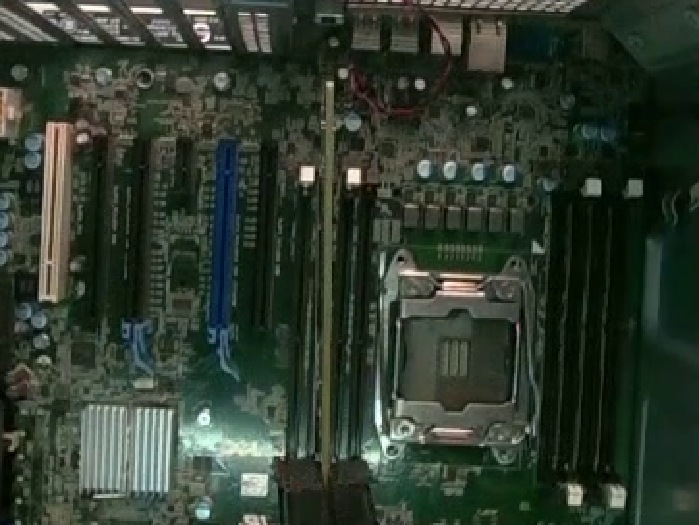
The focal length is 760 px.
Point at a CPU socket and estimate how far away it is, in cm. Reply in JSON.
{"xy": [454, 377], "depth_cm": 37.6}
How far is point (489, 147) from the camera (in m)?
0.378
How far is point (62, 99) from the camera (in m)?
0.378
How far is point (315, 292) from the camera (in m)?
0.373
